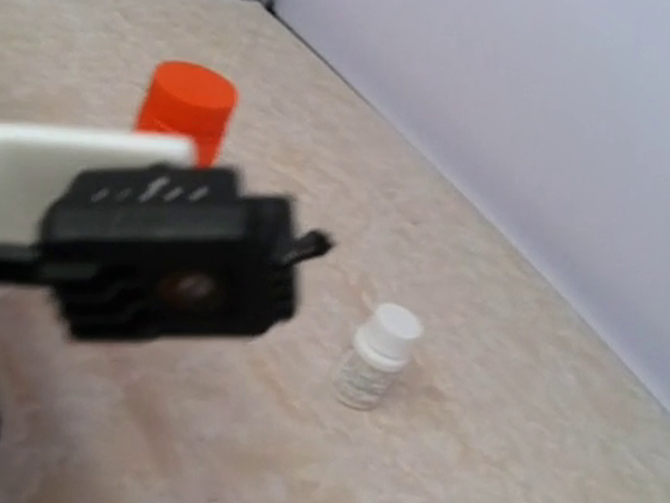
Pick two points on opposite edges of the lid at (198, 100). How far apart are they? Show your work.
Real size ≈ 4.8 cm
Edge pixels: (147, 91), (233, 106)
Size in pixels = sqrt((233 - 147)^2 + (106 - 91)^2) = 87 px
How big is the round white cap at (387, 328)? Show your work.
Real size ≈ 2.7 cm
Edge pixels: (369, 319), (412, 342)
Size in pixels = sqrt((412 - 369)^2 + (342 - 319)^2) = 49 px
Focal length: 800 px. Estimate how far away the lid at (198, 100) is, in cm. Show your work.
Depth = focal length * real size / size in pixels = 800 * 4.8 / 87 = 44.1 cm
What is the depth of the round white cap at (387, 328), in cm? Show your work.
Depth = focal length * real size / size in pixels = 800 * 2.7 / 49 = 44.1 cm
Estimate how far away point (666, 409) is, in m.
0.60
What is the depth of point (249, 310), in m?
0.17
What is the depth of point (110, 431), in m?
0.39
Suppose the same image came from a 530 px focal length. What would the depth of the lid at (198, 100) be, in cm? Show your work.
Depth = focal length * real size / size in pixels = 530 * 4.8 / 87 = 29.2 cm
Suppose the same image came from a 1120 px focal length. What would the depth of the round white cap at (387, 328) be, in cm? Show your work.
Depth = focal length * real size / size in pixels = 1120 * 2.7 / 49 = 61.7 cm
